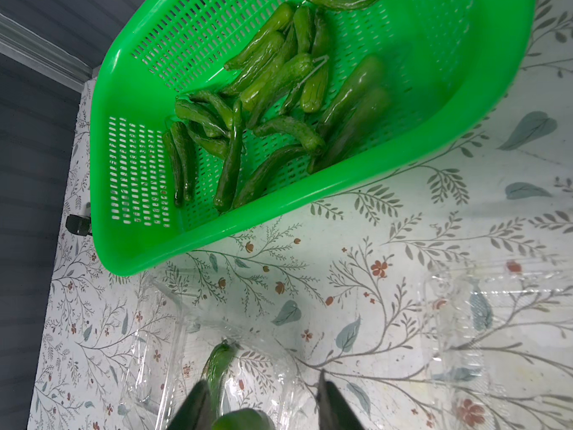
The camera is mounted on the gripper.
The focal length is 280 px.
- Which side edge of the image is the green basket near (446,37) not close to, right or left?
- left
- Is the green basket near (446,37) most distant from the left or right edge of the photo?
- left
